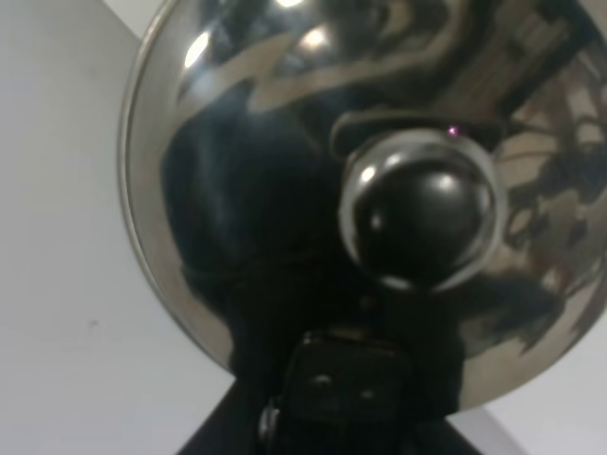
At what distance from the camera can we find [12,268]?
309mm

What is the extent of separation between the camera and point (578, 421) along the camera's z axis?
0.320 metres

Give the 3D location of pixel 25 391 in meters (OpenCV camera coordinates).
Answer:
(-0.151, 0.085, 0.309)

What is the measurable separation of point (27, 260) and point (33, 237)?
0.013 meters

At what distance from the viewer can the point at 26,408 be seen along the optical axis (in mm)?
310

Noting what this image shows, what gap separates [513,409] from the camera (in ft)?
1.132

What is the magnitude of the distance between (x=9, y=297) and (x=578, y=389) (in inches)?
11.85

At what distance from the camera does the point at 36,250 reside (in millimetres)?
317

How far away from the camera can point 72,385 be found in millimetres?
319

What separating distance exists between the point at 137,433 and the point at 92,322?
6.8cm

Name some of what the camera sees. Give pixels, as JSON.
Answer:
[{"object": "stainless steel teapot", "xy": [379, 170]}]

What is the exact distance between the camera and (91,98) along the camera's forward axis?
1.112 ft

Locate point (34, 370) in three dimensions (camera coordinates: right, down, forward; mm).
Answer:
(-147, 74, 311)

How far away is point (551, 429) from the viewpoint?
1.118 feet
